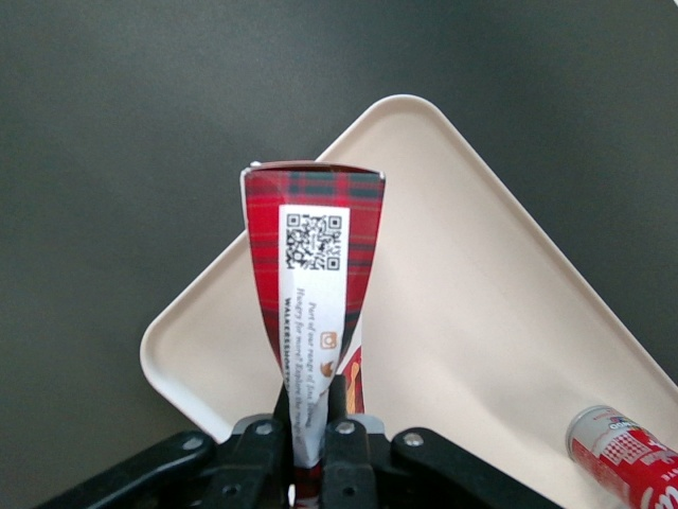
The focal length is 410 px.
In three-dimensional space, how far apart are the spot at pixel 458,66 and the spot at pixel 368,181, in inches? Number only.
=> 7.9
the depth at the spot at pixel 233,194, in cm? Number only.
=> 27.3
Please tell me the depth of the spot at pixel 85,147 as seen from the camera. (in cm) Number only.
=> 26.1
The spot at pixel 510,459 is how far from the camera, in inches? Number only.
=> 12.4
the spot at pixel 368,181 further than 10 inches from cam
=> no
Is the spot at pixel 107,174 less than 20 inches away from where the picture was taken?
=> yes
